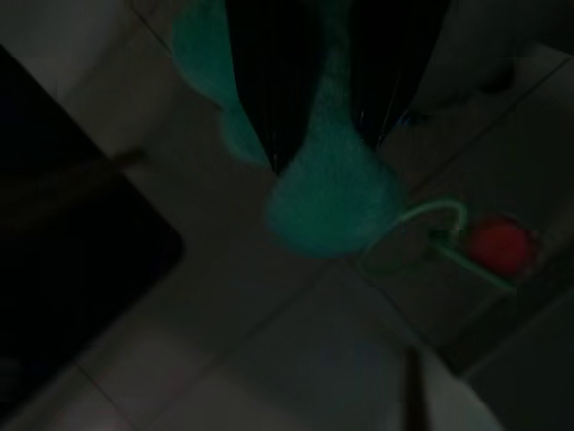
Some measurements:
Operator: nearer the camera? pixel x=408, y=295 or pixel x=329, y=188
Robot: pixel x=329, y=188
Operator: Say which is nearer to the lens: pixel x=263, y=112 or pixel x=150, y=203.
Robot: Pixel x=263, y=112 is in front.
Operator: I need to know: is pixel x=452, y=163 nearer the camera than pixel x=192, y=59 is?
Robot: nope
